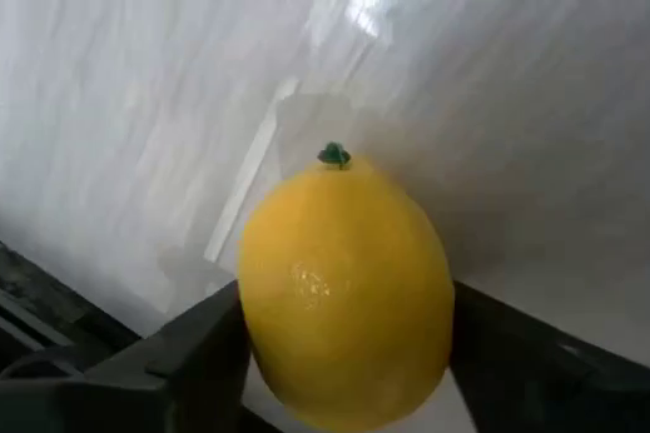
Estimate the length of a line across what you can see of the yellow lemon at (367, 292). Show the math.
Real size ≈ 4.5 cm
Edge pixels: (244, 319), (449, 275)
Apparent size = √((449 − 244)² + (319 − 275)²) = 210 px
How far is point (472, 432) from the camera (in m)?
0.141
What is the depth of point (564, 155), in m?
0.099
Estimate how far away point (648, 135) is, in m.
0.093
